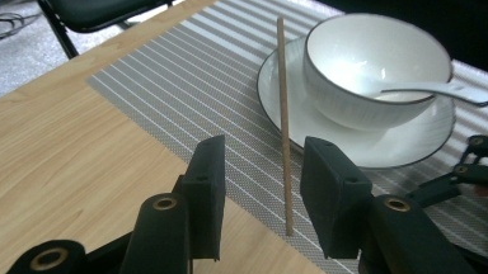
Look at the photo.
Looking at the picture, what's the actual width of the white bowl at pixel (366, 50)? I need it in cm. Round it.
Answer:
11 cm
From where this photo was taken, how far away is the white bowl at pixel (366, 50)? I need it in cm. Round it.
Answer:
26 cm
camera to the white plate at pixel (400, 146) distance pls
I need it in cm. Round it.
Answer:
24 cm
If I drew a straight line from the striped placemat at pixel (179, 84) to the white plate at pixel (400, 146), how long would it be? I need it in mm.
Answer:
232 mm
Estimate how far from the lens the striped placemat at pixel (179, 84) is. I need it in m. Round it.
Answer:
0.31 m
